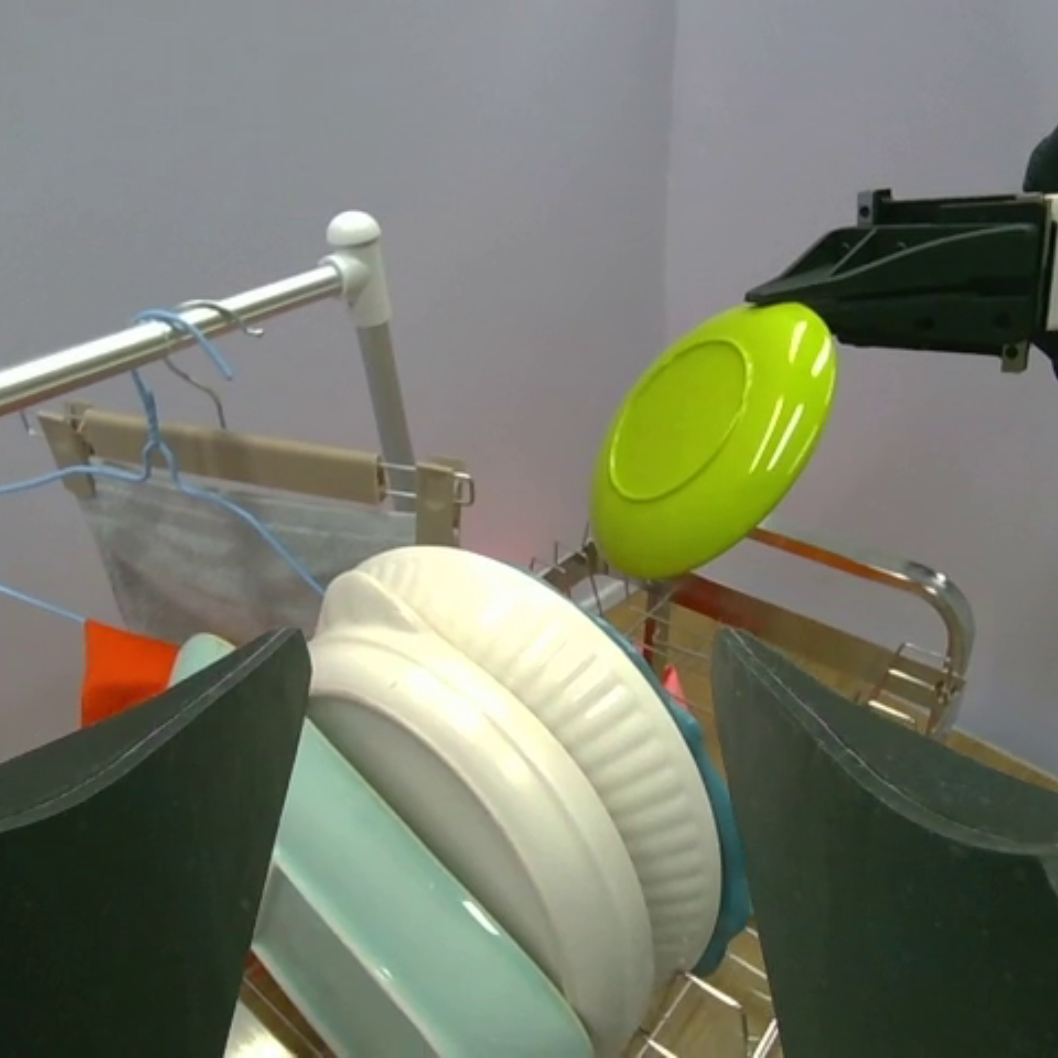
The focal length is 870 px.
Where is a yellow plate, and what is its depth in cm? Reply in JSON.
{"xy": [715, 435], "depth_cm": 37.5}
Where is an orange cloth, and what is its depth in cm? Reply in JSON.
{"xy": [126, 666], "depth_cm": 53.1}
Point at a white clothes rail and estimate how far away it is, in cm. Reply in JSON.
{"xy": [351, 274], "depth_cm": 49.8}
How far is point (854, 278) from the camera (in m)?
0.398
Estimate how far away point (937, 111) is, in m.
0.757
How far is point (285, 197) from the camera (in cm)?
67.4
